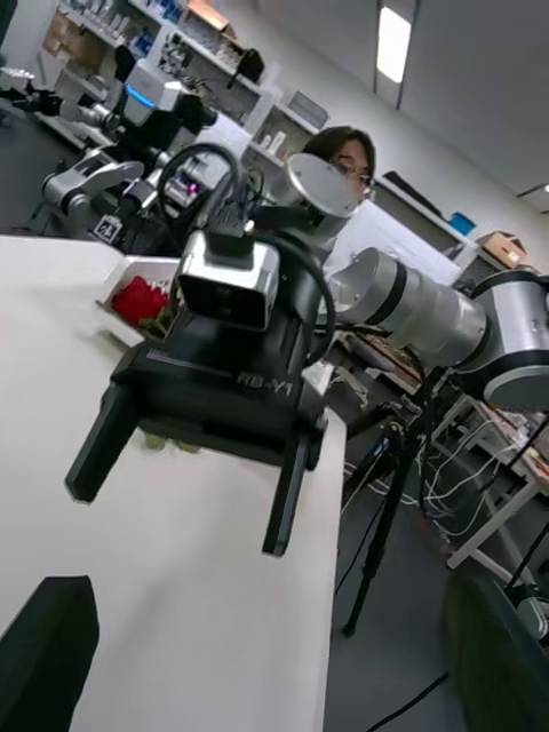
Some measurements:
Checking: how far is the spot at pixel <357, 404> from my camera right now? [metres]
4.13
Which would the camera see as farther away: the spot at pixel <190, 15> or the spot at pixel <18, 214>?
spot at pixel <190, 15>
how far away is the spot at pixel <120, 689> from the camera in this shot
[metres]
0.30
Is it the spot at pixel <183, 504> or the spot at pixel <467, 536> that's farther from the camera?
spot at pixel <467, 536>
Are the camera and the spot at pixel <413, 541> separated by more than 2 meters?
Yes
